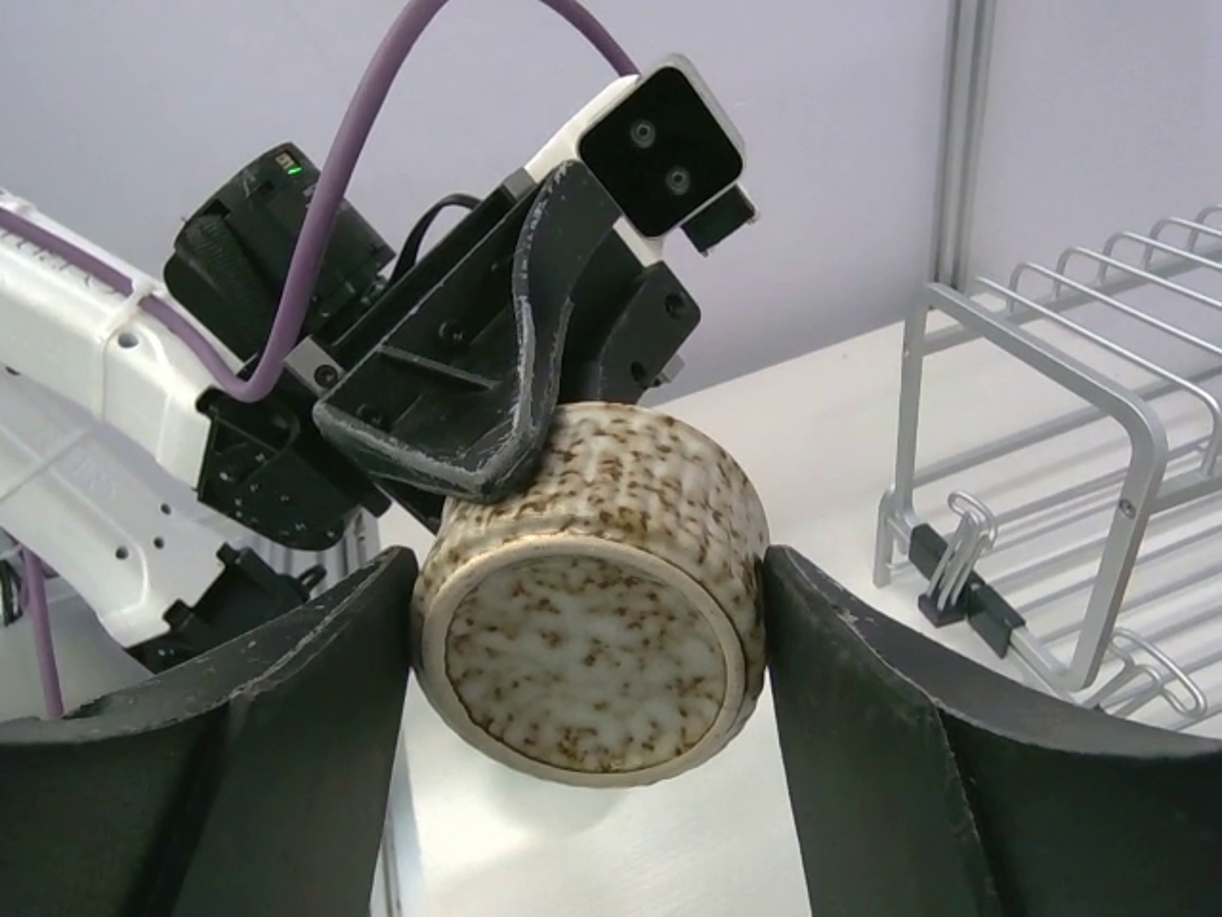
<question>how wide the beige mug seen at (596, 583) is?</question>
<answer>2.3 inches</answer>
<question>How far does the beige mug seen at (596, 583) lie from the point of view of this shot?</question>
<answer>4.8 inches</answer>
